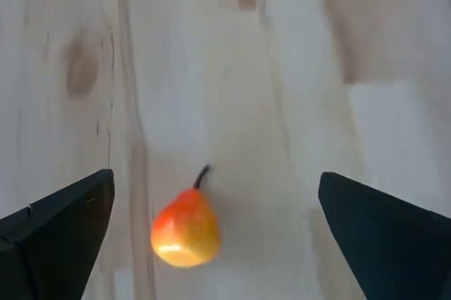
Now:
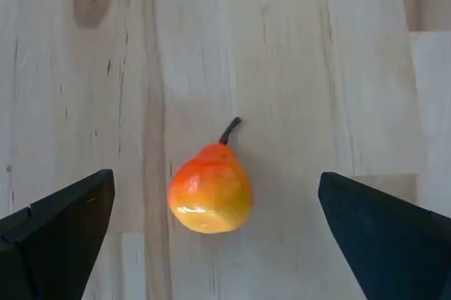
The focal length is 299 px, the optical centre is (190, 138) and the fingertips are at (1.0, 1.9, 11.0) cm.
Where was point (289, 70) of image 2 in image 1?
[248, 121]
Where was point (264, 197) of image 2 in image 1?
[232, 233]
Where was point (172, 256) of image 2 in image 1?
[157, 290]
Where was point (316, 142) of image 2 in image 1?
[276, 182]
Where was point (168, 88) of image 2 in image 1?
[149, 144]
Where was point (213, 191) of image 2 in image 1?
[187, 230]
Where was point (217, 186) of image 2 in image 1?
[190, 226]
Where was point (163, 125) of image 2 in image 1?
[145, 176]
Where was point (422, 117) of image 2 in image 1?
[363, 156]
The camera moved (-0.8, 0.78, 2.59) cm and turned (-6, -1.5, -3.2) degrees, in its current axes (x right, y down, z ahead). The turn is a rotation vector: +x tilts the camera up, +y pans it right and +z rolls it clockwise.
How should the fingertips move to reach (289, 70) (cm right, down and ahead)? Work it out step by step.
Match in image 1: (248, 121)
Lens distortion: small
Without the rotation = (248, 121) rotated by (6, 1.5, 3.2) degrees = (259, 93)
Shift in x = 259 - 289 = -30 px
Pixels from centre = 259 - 190 = 69 px
Depth = (focal length * move right - pixels from centre * move ahead) / shift = (299 * (-0.8) - 69 * 2.59) / (-30) = (-239.2 - 178.71) / (-30) = -417.91 / (-30) = 13.9 cm
Right of the camera = (x - centre x) * depth / focal length = (289 - 190) * 13.9 / 299 = 4.6 cm
Down from the camera = (y - centre y) * depth / focal length = (70 - 138) * 13.9 / 299 = -3.2 cm
From the fingertips = (right, down, depth) - fingertips = (4.6, -3.2, 13.9) - (1.0, 1.9, 11.0) = (3.6, -5.1, 2.9) cm
If I closed now, would that point be between the fingertips? no
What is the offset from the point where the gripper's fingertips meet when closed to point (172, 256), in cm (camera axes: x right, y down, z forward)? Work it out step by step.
Match in image 1: (157, 290)
Lens distortion: small
Without the rotation = (157, 290) rotated by (6, 1.5, 3.2) degrees = (159, 250)
Shift in x = 159 - 172 = -13 px
Pixels from centre = 159 - 190 = -31 px
Depth = (focal length * move right - pixels from centre * move ahead) / shift = (299 * (-0.8) - (-31) * 2.59) / (-13) = (-239.2 - (-80.29)) / (-13) = -158.91 / (-13) = 12.2 cm
Right of the camera = (x - centre x) * depth / focal length = (172 - 190) * 12.2 / 299 = -0.7 cm
Down from the camera = (y - centre y) * depth / focal length = (256 - 138) * 12.2 / 299 = 4.8 cm
From the fingertips = (right, down, depth) - fingertips = (-0.7, 4.8, 12.2) - (1.0, 1.9, 11.0) = (-1.7, 2.9, 1.2) cm
If I closed now, would that point be between the fingertips? no
